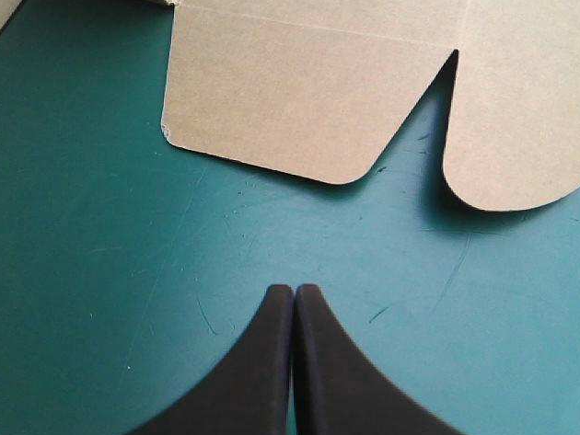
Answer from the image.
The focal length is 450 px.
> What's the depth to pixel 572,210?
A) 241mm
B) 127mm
A
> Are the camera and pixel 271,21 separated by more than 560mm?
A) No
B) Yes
A
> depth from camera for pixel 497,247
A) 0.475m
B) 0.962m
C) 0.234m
C
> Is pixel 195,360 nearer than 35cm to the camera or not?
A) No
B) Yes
B
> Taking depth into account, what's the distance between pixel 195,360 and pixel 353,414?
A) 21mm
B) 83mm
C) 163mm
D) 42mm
C
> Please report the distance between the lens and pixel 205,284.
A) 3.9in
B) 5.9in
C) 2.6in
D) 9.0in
D
